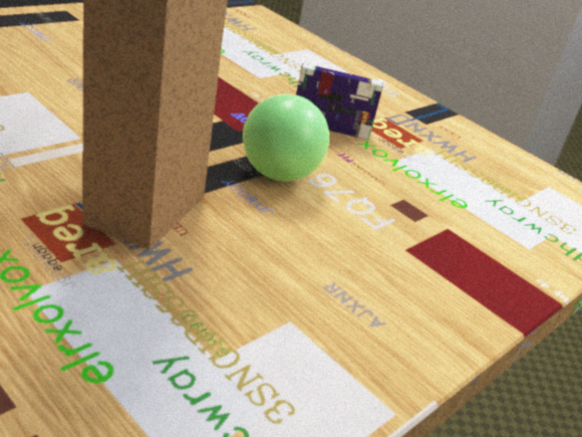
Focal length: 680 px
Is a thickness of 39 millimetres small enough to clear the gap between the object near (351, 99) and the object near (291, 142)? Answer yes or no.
yes
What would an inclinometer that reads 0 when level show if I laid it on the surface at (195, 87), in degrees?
90°
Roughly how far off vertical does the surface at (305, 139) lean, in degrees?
27°
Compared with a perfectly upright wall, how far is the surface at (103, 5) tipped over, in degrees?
0°
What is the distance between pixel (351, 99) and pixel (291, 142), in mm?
133 millimetres
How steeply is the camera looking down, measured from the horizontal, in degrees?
34°
